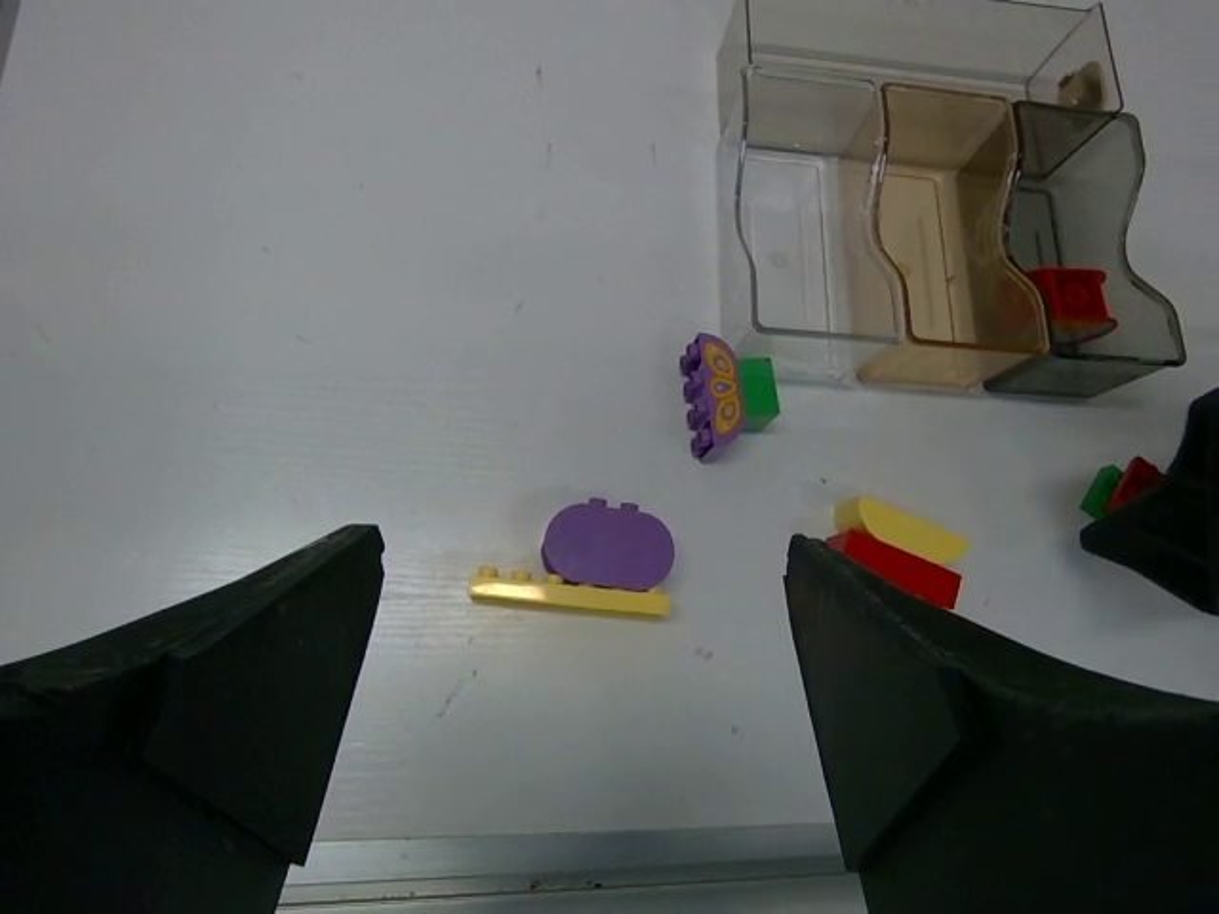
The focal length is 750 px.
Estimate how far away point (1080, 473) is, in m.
0.440
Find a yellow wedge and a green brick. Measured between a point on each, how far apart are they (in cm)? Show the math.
Yellow wedge: pixel (901, 528), depth ≈ 38.2 cm
Green brick: pixel (755, 393), depth ≈ 39.0 cm
Difference across the image ≈ 10.2 cm
Depth difference = 39.0 - 38.2 = 0.8 cm
Distance = √(difference across the image² + depth difference²) = √(10.2² + 0.8²) = 10.2 cm
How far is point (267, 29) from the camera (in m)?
0.439
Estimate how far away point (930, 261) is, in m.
0.463
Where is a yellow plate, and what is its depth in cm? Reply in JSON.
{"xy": [574, 595], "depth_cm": 35.1}
